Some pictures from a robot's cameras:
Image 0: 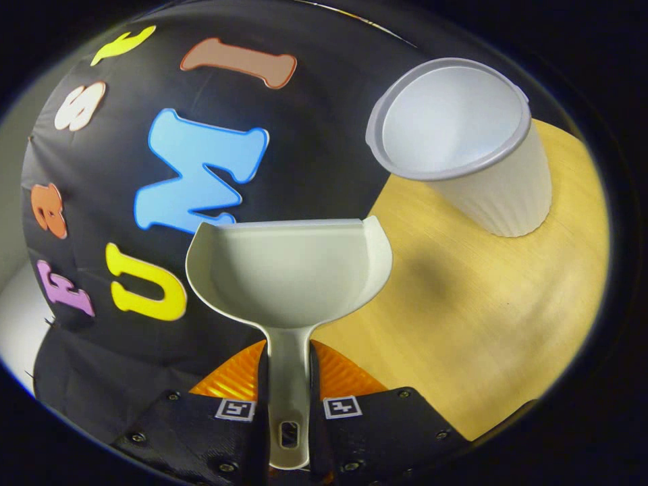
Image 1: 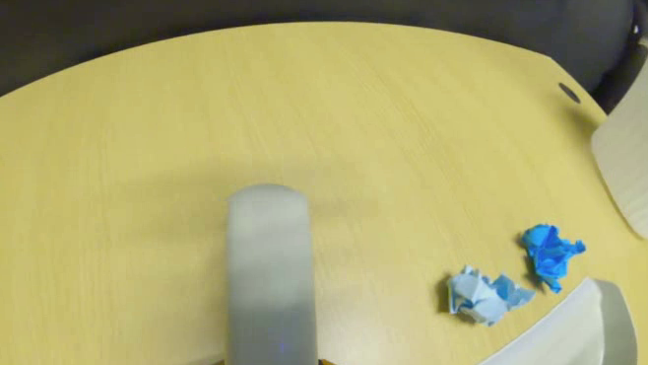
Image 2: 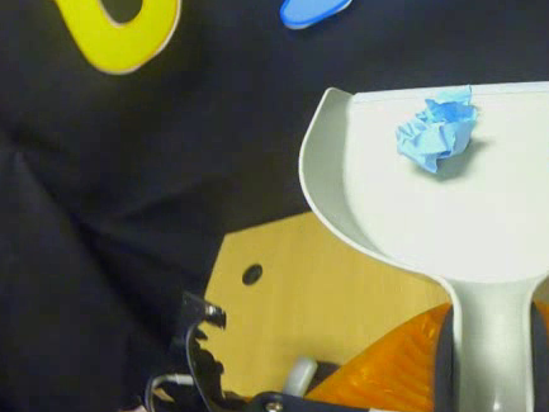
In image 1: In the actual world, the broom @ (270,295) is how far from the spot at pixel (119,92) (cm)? 29.2
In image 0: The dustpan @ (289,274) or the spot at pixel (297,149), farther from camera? spot at pixel (297,149)
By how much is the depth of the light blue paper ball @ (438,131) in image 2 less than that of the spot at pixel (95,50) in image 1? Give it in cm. 12.1
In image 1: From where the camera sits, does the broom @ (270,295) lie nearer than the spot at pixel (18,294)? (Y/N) Y
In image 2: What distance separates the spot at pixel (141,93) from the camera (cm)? 55.7
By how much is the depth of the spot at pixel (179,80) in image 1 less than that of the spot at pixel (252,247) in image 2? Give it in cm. 42.6
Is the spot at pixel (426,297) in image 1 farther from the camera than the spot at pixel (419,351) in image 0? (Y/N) N
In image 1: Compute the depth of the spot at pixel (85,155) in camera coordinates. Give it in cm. 22.1
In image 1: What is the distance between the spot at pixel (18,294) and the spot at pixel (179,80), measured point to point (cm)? 27.4
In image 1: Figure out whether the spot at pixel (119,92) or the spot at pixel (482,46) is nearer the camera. spot at pixel (119,92)
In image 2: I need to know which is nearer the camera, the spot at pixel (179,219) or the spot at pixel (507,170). spot at pixel (507,170)
